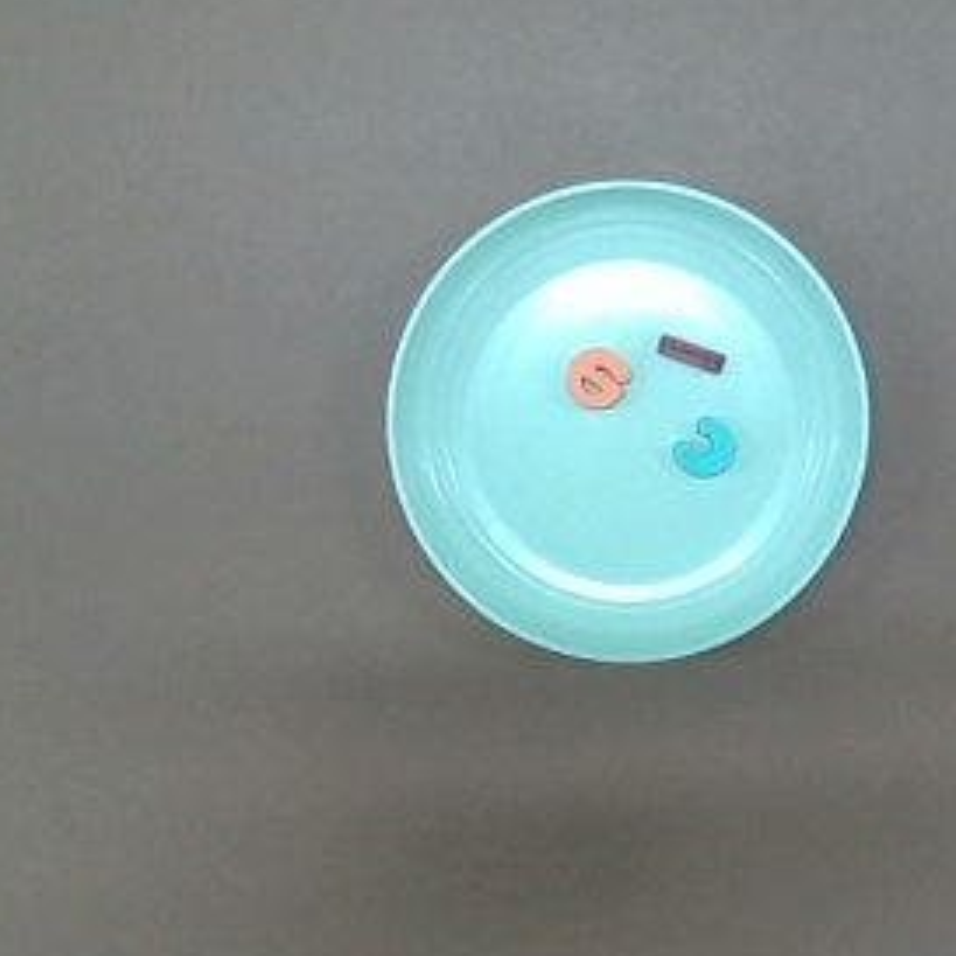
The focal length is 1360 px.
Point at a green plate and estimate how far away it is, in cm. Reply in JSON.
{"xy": [506, 534], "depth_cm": 58.2}
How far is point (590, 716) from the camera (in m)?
0.599
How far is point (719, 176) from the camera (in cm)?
56.4
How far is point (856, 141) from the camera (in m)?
0.559
